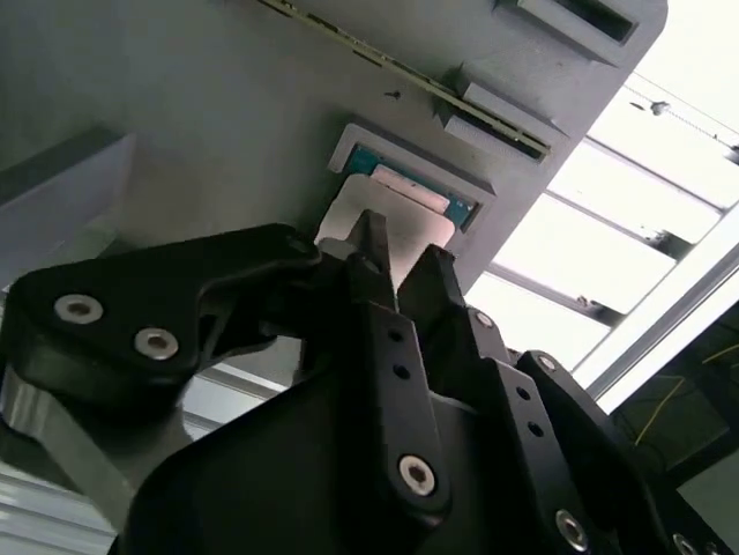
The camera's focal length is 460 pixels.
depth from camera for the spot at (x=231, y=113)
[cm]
about 15.9cm

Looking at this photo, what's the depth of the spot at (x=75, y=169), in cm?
about 13.9cm

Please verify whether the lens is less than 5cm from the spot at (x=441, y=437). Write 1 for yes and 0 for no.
0

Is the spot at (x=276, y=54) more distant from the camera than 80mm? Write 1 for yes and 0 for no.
1

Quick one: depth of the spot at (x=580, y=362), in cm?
about 22.0cm

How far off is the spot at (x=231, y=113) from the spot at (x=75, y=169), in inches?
about 2.1in

